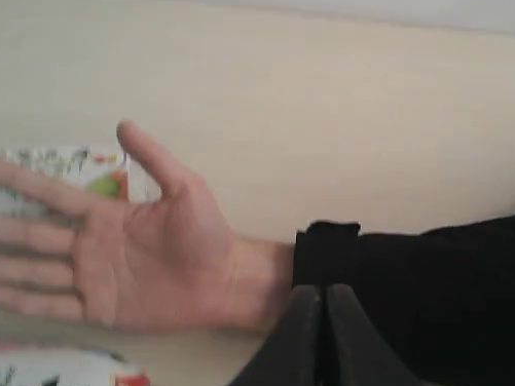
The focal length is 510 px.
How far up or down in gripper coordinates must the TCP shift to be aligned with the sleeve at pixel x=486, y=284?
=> Down by 0.105 m.
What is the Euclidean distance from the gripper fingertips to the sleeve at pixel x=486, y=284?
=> 0.240 m.
